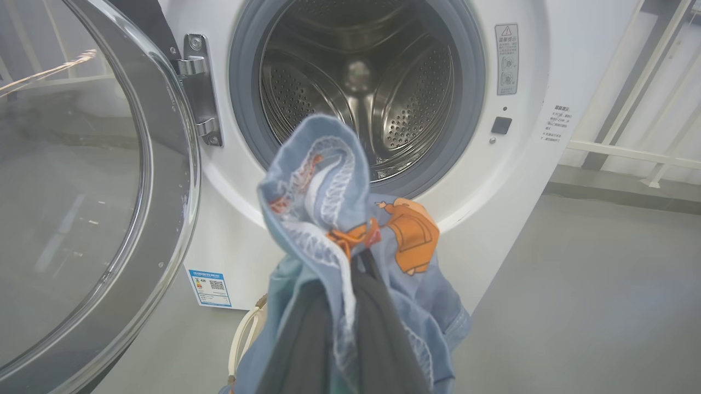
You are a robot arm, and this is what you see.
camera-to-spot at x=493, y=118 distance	343 millimetres.
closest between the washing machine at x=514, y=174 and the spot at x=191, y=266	The washing machine at x=514, y=174.
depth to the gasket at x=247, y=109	345 millimetres.
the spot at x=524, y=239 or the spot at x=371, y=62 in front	The spot at x=371, y=62.
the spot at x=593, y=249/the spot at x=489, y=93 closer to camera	The spot at x=489, y=93.
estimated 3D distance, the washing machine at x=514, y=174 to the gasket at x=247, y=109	365 millimetres.
